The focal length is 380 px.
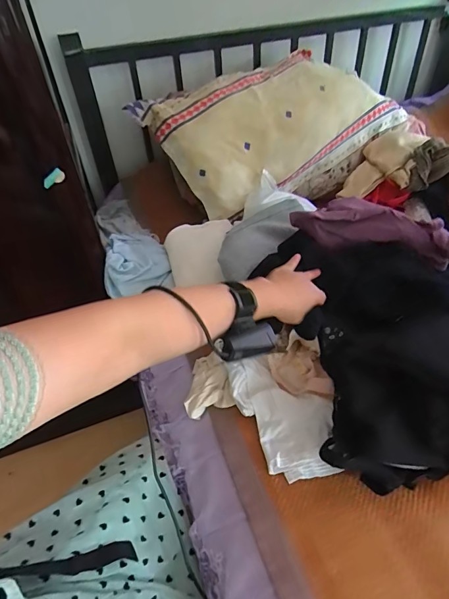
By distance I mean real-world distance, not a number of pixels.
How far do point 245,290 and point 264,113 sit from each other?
0.73 m

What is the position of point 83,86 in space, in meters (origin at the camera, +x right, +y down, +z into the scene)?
(-0.458, -0.690, 1.217)

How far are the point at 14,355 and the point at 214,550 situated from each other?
0.46 metres

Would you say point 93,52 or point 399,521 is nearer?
point 399,521

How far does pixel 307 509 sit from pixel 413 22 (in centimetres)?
169.0

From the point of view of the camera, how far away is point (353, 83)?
1114 mm

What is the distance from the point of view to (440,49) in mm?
1496

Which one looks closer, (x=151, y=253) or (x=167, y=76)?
(x=151, y=253)

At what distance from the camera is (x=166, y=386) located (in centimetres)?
75.6

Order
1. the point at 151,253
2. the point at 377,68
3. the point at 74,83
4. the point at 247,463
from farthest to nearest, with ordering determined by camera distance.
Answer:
the point at 377,68 > the point at 74,83 > the point at 151,253 > the point at 247,463

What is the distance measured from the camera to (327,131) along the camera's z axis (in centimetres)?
103.8

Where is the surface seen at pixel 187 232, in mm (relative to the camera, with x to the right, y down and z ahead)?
(-91, -167, 931)

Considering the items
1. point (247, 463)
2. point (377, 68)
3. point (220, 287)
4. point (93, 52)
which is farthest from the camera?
point (377, 68)

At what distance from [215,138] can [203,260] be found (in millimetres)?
333

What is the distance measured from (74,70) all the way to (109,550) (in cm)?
128.0

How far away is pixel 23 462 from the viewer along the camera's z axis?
1.14 metres

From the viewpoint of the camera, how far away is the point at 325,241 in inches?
25.75

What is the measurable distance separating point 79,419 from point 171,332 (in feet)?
3.20

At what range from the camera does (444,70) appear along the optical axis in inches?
60.98

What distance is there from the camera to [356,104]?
107.0cm

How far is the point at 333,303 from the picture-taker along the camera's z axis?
66.5 centimetres

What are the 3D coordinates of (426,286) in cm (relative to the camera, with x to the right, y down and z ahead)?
(36.1, -2.4, 67.1)

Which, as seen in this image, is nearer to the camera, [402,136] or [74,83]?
[402,136]
